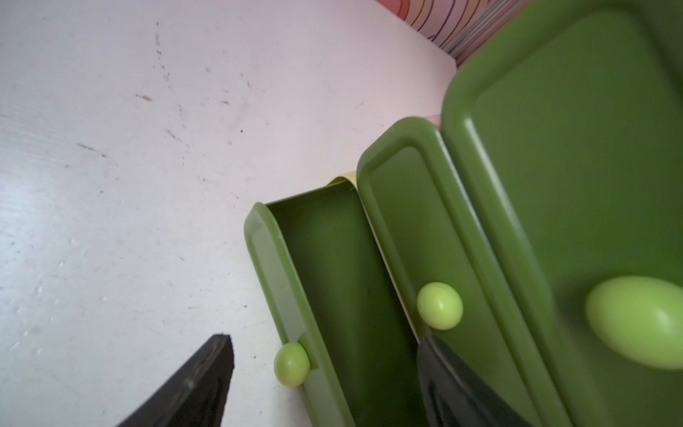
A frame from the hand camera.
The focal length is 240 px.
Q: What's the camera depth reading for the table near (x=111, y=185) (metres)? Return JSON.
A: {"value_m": 0.17}
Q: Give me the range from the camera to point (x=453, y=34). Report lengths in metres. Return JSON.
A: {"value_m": 0.51}
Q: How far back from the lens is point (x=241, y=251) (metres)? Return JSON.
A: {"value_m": 0.20}
